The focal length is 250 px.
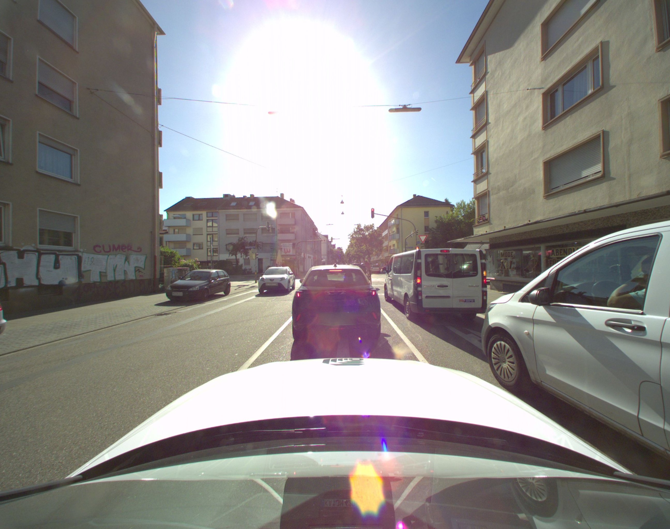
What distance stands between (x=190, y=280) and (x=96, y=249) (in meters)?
4.08

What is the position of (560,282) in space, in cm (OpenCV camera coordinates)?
(229, 20, 260)

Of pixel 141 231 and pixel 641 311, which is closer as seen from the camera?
pixel 641 311

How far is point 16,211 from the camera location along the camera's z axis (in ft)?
27.7

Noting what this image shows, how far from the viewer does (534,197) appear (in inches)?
421

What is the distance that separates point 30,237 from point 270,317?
364 inches

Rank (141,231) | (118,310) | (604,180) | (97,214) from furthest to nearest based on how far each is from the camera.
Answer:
(141,231)
(97,214)
(118,310)
(604,180)

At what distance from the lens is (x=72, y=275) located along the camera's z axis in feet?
33.3

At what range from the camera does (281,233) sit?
1814 inches

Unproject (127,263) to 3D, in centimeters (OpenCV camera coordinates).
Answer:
(-1076, 3, 1270)

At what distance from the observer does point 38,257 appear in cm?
903

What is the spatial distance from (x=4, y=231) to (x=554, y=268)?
14515 millimetres

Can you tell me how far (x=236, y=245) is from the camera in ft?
129

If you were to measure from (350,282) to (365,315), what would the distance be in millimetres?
672

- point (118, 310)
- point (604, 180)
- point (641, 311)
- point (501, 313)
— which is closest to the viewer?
point (641, 311)

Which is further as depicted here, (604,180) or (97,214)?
(97,214)

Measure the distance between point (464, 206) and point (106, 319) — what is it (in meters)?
52.9

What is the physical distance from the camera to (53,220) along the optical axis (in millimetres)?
9579

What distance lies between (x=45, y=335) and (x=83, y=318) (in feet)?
6.50

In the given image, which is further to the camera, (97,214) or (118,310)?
(97,214)

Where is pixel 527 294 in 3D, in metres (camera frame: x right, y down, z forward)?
(2.00, 0.34, 2.68)

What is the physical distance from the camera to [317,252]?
7369cm

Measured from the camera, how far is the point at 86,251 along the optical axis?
10727mm
